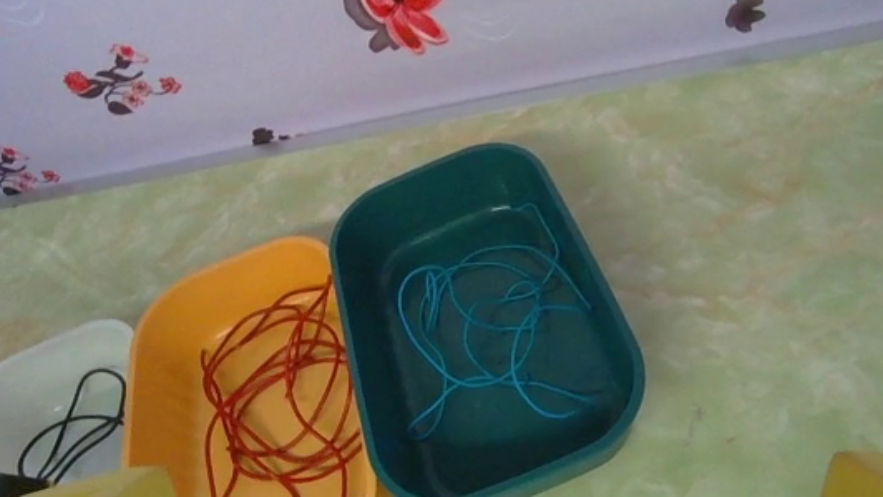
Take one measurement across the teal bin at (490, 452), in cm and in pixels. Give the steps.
Physical size ~ 16.2 cm
Opposite edges: (355, 385), (601, 276)
Apparent size = sqrt((601 - 355)**2 + (385 - 276)**2) = 269 px
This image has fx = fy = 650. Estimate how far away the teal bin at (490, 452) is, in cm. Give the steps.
Distance from the camera = focal length * physical size / apparent size = 650 * 16.2 / 269 = 39.1 cm
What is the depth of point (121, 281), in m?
0.607
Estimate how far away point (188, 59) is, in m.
0.606
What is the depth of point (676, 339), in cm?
42.2
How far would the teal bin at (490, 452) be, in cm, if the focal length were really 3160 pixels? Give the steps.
Distance from the camera = focal length * physical size / apparent size = 3160 * 16.2 / 269 = 190.3 cm
